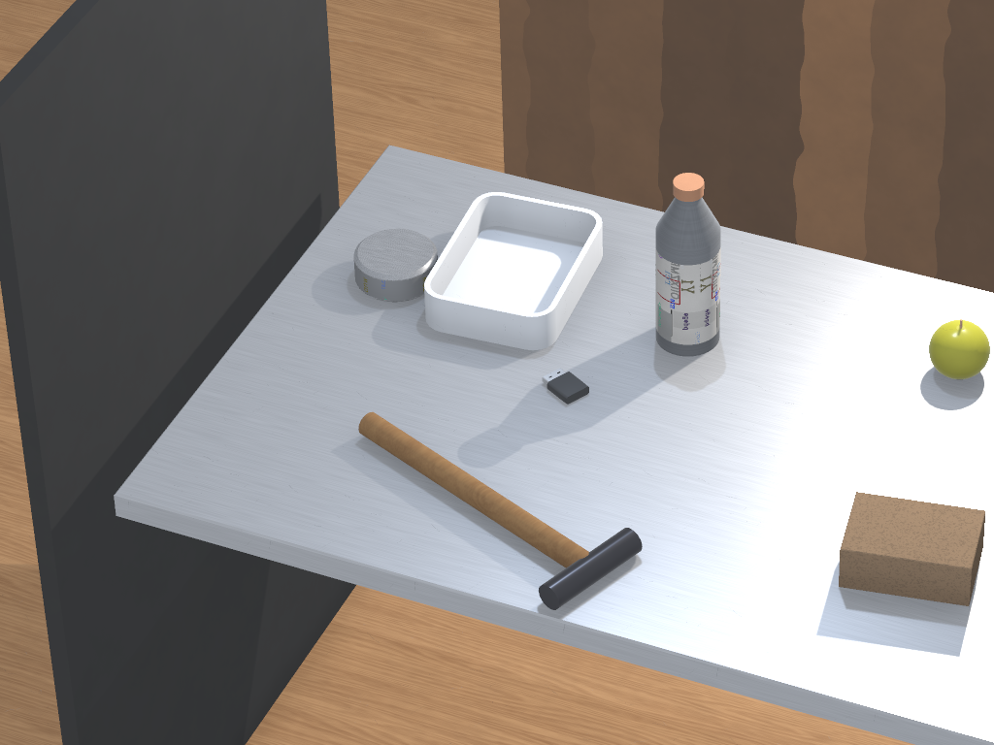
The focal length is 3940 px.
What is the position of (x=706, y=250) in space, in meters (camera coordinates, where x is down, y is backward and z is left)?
(-0.118, -3.830, -0.203)

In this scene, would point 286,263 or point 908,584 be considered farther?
point 286,263

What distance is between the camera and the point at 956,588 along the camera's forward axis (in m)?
3.60

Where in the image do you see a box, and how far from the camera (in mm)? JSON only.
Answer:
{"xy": [911, 548], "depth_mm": 3608}

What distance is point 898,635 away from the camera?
141.24 inches

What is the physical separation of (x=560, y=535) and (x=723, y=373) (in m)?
0.31

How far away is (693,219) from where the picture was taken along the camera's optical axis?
381.7 centimetres

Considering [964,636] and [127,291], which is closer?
[964,636]

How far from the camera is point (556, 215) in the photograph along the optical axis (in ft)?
13.26

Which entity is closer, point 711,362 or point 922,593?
point 922,593

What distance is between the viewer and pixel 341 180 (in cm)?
525.1

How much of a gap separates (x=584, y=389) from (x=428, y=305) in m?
0.19

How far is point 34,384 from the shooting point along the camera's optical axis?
3.71 metres

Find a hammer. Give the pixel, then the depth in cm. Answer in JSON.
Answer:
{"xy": [510, 516], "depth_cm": 369.4}

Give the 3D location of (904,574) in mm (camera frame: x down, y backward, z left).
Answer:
(185, -3610, -373)

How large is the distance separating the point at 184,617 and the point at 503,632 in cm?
50.9

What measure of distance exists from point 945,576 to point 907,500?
97 millimetres

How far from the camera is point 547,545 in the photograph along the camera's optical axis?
12.026 feet

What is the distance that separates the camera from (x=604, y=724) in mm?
4439
